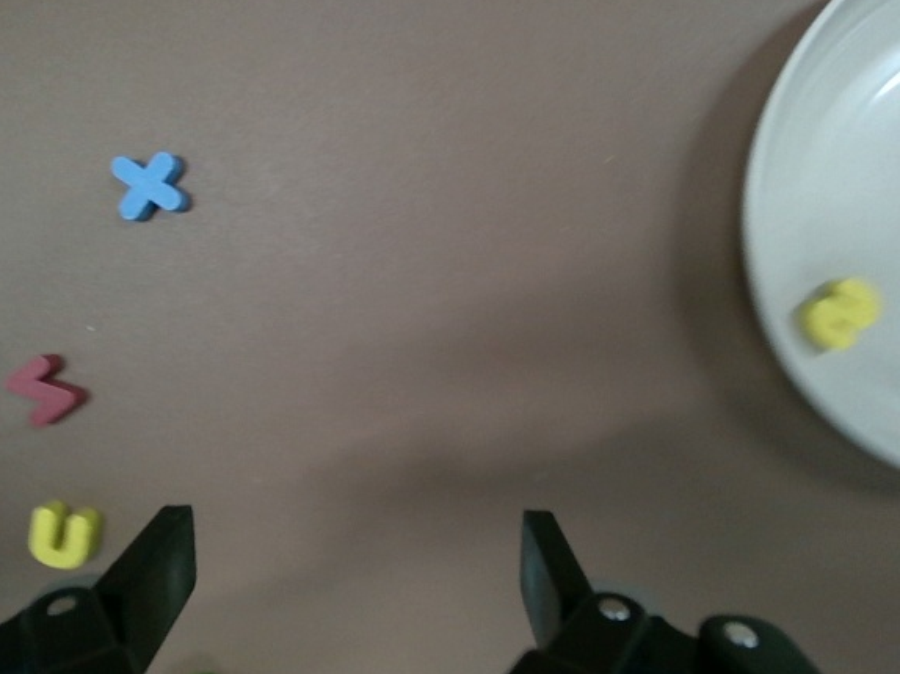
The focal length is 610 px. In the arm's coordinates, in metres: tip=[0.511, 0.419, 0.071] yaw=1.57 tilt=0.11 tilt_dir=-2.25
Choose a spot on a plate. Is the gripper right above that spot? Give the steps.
Plate: pixel (822, 198)
Where the gripper would land: (390, 447)
Offset right in the image ≈ 0.159 m
Offset up in the image ≈ 0.094 m
Image right, in the arm's axes = (cos(yaw), sin(yaw)) = (cos(1.57), sin(1.57)) = (0.001, 1.000)
Image up, in the arm's axes = (-sin(yaw), cos(yaw)) = (-1.000, 0.001)
Move = offset right × image right + offset up × image up = 0.159 × (0.001, 1.000) + 0.094 × (-1.000, 0.001) = (-0.094, 0.159) m
New position = tip + move = (0.511, 0.419) + (-0.094, 0.159) = (0.417, 0.578) m
Length of the move = √((-0.094)² + 0.159²) = 0.185 m
Lined up (within 0.02 m)? 0.185 ≥ 0.02, so no
